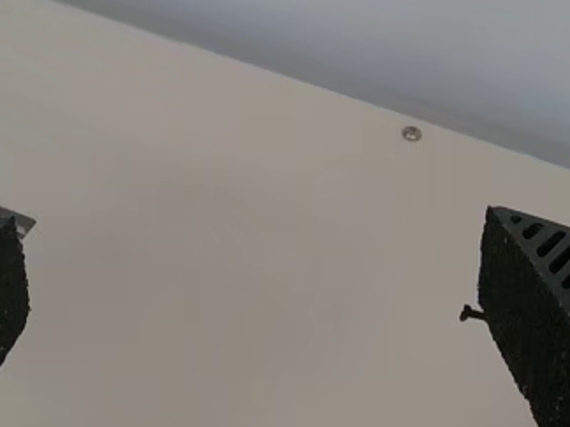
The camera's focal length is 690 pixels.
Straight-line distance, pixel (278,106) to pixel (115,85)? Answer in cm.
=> roughly 12.1 cm
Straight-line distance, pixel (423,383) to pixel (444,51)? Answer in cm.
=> roughly 26.1 cm
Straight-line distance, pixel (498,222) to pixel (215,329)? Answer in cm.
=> roughly 29.2 cm
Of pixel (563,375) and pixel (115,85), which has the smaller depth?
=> pixel (563,375)
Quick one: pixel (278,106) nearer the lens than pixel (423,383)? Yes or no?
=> no
